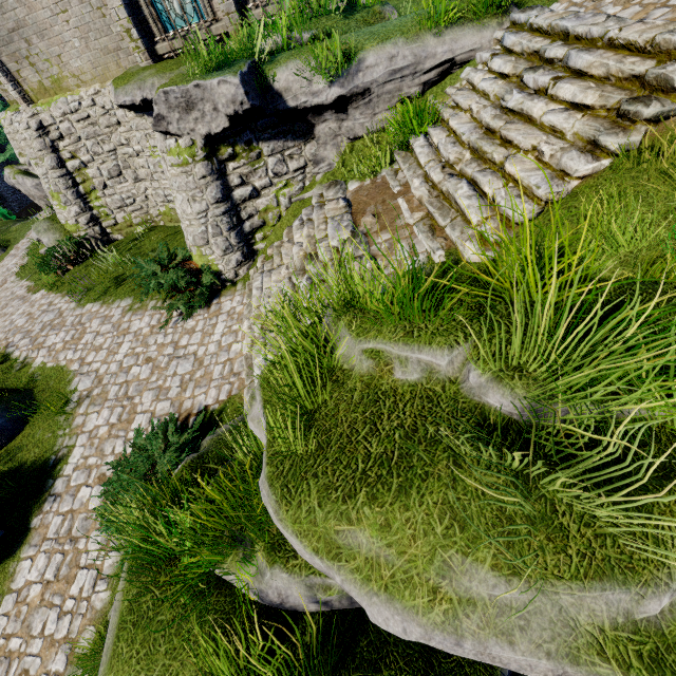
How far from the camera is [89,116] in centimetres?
1128

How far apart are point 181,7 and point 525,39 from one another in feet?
31.1

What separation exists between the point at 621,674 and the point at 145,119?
14.4 meters

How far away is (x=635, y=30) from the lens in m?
4.12

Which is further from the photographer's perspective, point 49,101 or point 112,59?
point 49,101

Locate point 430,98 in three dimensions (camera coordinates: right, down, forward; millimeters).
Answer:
(1944, -5032, 7109)

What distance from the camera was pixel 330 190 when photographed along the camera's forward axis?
7.59 meters

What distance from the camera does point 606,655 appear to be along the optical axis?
157 cm

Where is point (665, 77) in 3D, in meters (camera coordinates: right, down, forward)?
(3.51, -2.79, 3.62)

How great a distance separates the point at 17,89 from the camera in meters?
11.0

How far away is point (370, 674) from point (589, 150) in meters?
5.70

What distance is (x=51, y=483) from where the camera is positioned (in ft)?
22.4

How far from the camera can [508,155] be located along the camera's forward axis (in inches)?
193

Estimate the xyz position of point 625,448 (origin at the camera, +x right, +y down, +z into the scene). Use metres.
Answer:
(1.61, 0.62, 1.89)

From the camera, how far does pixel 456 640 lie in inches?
69.0

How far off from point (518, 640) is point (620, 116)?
5223 mm

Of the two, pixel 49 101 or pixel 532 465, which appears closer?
pixel 532 465

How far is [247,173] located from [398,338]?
295 inches

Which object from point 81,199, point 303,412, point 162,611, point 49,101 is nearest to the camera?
point 303,412

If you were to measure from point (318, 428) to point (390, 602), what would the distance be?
45.0 inches

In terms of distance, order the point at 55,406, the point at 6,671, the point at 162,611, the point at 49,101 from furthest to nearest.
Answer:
the point at 49,101, the point at 55,406, the point at 6,671, the point at 162,611

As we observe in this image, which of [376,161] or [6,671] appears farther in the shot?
[376,161]

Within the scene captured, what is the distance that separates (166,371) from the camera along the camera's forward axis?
7895 millimetres
